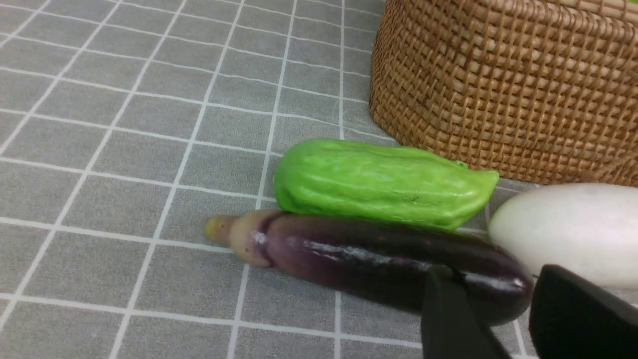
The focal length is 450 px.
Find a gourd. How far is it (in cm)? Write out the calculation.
Location: (379, 181)
Edge pixels: (275, 171), (491, 195)
Size in pixels = sqrt((491 - 275)**2 + (195 - 171)**2) = 217 px
Physical size ~ 12.1 cm
Distance = focal length * physical size / size in pixels = 450 * 12.1 / 217 = 25.1 cm
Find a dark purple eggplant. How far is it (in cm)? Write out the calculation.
Location: (358, 260)
Edge pixels: (362, 298), (375, 222)
Size in pixels = sqrt((375 - 362)**2 + (298 - 222)**2) = 77 px
Physical size ~ 3.6 cm
Distance = focal length * physical size / size in pixels = 450 * 3.6 / 77 = 21.0 cm
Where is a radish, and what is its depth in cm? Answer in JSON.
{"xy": [568, 230], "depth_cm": 24.3}
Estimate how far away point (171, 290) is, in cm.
22.3
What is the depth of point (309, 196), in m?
0.240
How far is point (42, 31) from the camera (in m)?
0.353
